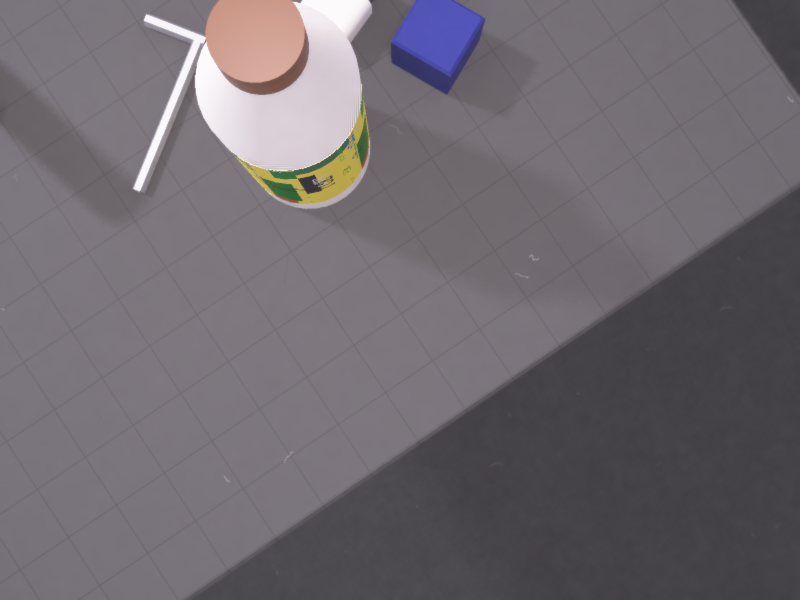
Query: Based on this photo, what's the distance between the hex key at (174,96) and the cube at (436,41)? Answer in cm. Roughly is fine.
Result: 13 cm
Query: how far away is the surface at (360,261) from the camera in this shot
Answer in cm. Roughly is fine.
Result: 41 cm
Query: Please give distance of the surface at (161,514) from the bottle at (285,99). Answer in cm. Roughly is fine.
Result: 22 cm
Query: The surface at (323,170) vs the bottle at (285,99): how much deeper into the scene is the first? Answer in cm. Roughly is fine.
Result: 6 cm
Query: Where along the depth axis is the hex key at (174,96), counting from the camera? Answer in cm. Roughly is fine.
Result: 41 cm
